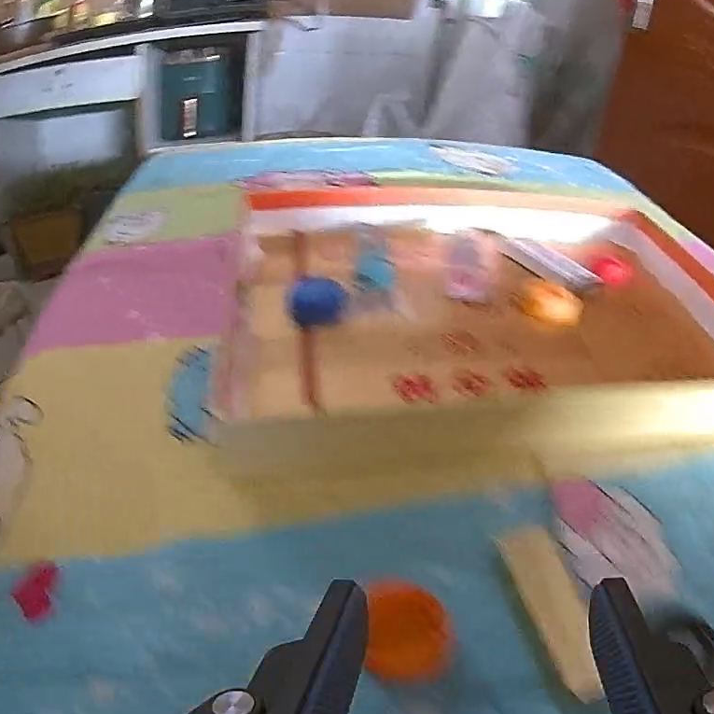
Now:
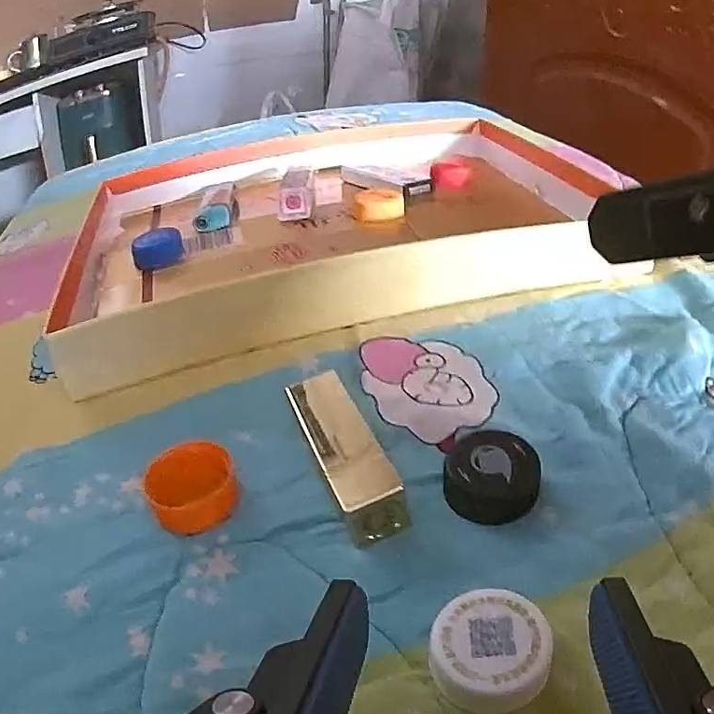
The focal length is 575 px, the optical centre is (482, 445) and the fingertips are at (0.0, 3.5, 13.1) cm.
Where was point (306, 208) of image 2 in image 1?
[478, 290]
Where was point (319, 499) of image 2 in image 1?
[526, 659]
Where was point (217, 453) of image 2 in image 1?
[432, 604]
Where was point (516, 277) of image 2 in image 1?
[689, 428]
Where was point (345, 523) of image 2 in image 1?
[557, 692]
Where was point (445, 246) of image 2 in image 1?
[642, 396]
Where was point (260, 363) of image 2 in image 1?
[446, 485]
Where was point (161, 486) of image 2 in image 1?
[372, 629]
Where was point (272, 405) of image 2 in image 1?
[468, 543]
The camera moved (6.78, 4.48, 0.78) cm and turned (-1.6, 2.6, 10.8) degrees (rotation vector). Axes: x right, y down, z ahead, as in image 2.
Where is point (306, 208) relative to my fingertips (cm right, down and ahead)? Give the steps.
Match in image 1: (478, 290)
Lens distortion: too large to triangulate
Depth ~ 30.1 cm
Right of the camera ~ -10.2 cm
Down from the camera ~ -13.7 cm
Offset = (right, down, depth) - fingertips = (-10.2, -13.7, 30.1) - (0.0, 3.5, 13.1) = (-10.2, -17.2, 17.0) cm
Between the fingers? no
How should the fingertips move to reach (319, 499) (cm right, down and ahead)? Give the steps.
Match in image 1: (526, 659)
Lens distortion: small
With the camera's turn undone = (526, 659) rotated by (1.6, -2.6, -10.8) degrees = (537, 631)
Parallax in x = 537 - 319 = 218 px
Pixels from centre = 537 - 482 = 55 px
Depth = (focal length * move right - pixels from centre * move ahead) / parallax = (575 * 6.78 - 55 * 0.78) / 218 = (3898.5 - 42.9) / 218 = 3855.6 / 218 = 17.7 cm
Right of the camera ~ -5.2 cm
Down from the camera ~ 1.7 cm
Offset = (right, down, depth) - fingertips = (-5.2, 1.7, 17.7) - (0.0, 3.5, 13.1) = (-5.2, -1.8, 4.6) cm
Between the fingers? no
